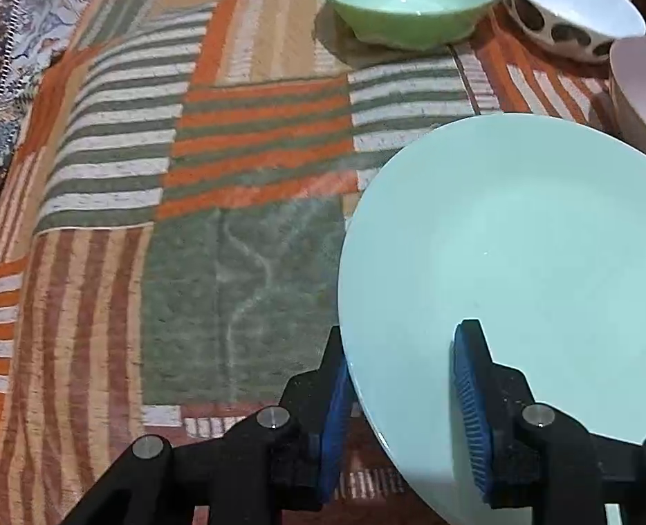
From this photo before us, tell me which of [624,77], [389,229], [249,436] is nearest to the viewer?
[249,436]

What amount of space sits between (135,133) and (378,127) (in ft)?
0.557

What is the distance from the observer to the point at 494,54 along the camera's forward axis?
0.272 meters

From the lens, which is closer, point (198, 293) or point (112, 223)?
point (198, 293)

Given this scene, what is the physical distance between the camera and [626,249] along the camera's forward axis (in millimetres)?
141

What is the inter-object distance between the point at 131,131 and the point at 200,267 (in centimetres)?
13.2

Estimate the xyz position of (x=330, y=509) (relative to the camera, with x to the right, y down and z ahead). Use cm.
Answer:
(-0.1, 10.0, 15.1)

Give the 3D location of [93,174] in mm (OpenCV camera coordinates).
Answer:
(-158, -54, 254)

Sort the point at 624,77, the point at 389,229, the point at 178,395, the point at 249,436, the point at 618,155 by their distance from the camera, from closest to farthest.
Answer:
the point at 249,436 → the point at 389,229 → the point at 618,155 → the point at 178,395 → the point at 624,77

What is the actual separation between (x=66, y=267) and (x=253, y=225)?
0.398ft

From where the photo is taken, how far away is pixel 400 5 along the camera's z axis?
31.4 centimetres

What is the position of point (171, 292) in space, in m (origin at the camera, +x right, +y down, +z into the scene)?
(-0.079, 0.017, 0.211)

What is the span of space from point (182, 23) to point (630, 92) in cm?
38.3

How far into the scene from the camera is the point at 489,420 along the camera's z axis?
75 mm

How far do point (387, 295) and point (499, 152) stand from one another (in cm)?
8.0

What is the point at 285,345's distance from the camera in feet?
0.641

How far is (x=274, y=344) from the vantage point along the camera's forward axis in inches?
7.73

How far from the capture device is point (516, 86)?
25.6cm

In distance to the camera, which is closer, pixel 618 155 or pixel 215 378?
pixel 618 155

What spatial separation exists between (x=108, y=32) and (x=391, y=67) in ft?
1.267

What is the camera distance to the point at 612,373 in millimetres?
117

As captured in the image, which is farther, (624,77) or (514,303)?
(624,77)

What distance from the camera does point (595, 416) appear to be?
0.110 metres
